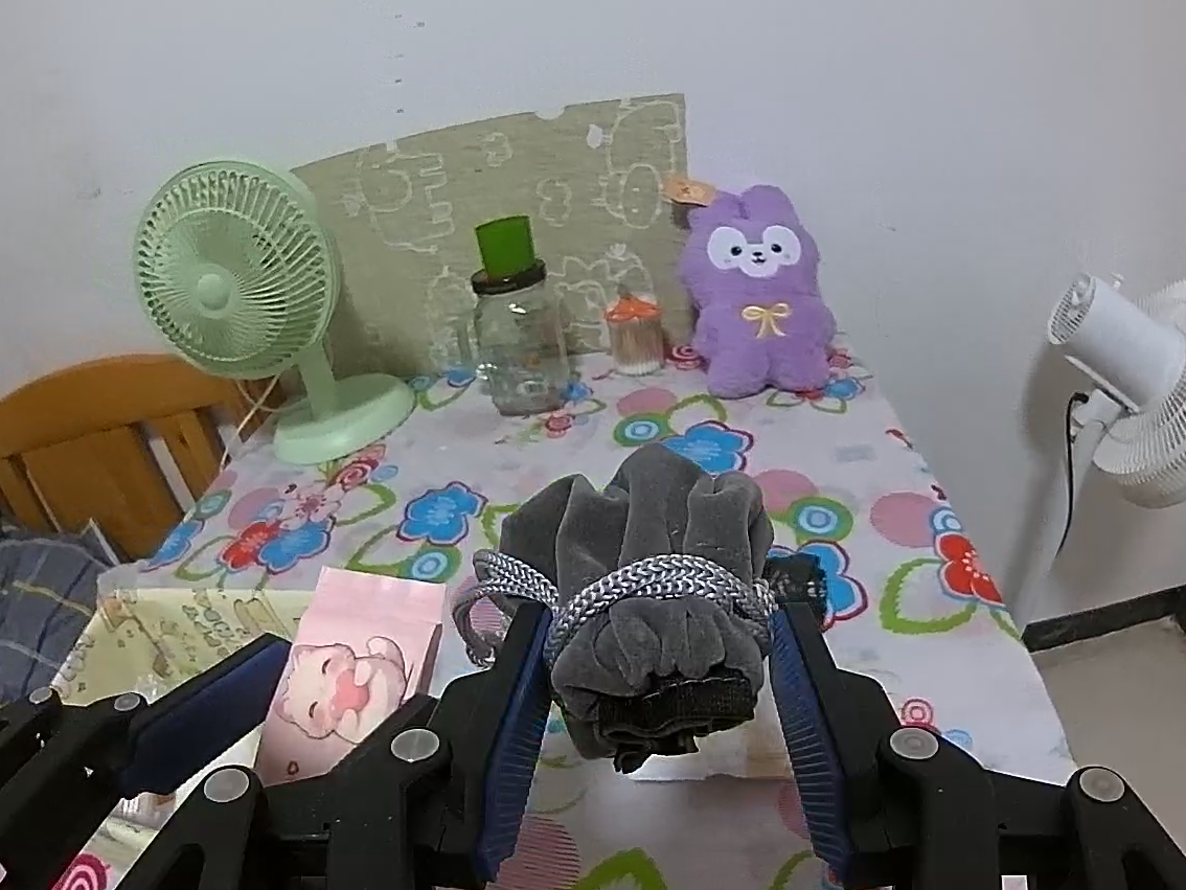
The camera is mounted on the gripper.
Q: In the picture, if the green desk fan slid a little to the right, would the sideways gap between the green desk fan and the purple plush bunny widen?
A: No
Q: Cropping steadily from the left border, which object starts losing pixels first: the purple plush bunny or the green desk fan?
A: The green desk fan
